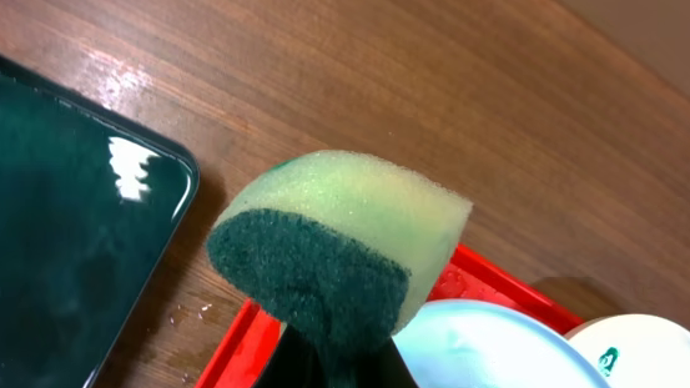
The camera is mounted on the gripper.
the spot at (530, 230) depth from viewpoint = 36.3 cm
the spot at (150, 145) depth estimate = 29.5 cm
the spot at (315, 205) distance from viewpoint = 7.2 cm
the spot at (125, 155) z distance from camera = 29.1 cm
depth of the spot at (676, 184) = 40.2 cm
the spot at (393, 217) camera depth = 7.5 cm
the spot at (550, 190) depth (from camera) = 37.0 cm
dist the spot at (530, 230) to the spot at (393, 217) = 32.8 cm
